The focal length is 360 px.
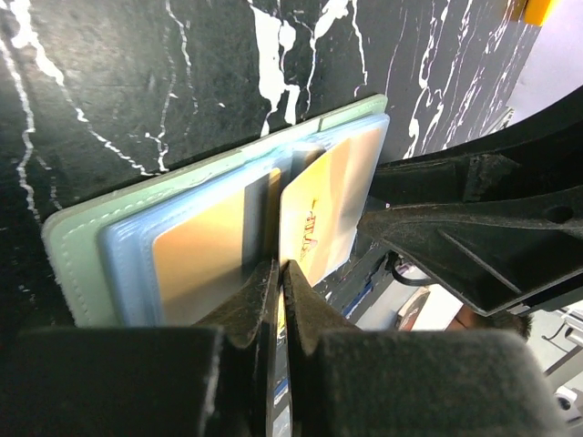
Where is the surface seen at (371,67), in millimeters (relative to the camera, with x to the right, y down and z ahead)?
(38, -68, 158)

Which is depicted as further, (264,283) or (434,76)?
(434,76)

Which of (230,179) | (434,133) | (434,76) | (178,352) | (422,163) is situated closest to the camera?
(178,352)

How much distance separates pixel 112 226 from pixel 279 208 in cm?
6.6

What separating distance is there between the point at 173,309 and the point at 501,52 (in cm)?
39.4

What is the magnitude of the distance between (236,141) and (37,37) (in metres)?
0.059

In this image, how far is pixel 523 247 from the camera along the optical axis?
0.161 meters

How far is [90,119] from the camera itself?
0.075 metres

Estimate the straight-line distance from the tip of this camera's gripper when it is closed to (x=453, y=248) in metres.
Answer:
0.086

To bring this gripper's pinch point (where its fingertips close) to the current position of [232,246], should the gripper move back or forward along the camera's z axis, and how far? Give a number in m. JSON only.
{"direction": "back", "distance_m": 0.025}

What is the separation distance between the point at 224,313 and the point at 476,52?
0.299 m

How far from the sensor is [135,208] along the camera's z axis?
9.1 centimetres

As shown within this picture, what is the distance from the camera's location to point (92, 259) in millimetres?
87

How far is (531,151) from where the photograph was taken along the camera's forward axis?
0.168 metres

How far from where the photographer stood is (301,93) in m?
0.127

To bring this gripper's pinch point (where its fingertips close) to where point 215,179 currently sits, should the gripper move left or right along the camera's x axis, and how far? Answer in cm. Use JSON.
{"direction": "left", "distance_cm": 1.9}

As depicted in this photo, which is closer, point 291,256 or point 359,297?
point 291,256

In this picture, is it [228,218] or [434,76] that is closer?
[228,218]

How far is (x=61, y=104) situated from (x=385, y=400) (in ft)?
0.248

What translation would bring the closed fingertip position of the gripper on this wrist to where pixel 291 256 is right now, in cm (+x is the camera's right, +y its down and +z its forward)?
(0.5, -0.4, 0.0)

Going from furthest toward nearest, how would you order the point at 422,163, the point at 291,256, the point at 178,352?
the point at 422,163 > the point at 291,256 > the point at 178,352

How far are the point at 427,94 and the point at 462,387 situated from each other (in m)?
0.240

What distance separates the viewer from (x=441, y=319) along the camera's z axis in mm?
824

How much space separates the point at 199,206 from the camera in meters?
0.104

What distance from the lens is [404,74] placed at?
7.47 inches

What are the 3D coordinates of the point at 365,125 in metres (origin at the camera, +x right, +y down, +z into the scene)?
(0.036, -0.043, 0.159)

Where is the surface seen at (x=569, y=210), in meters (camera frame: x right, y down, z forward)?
(0.111, -0.004, 0.138)
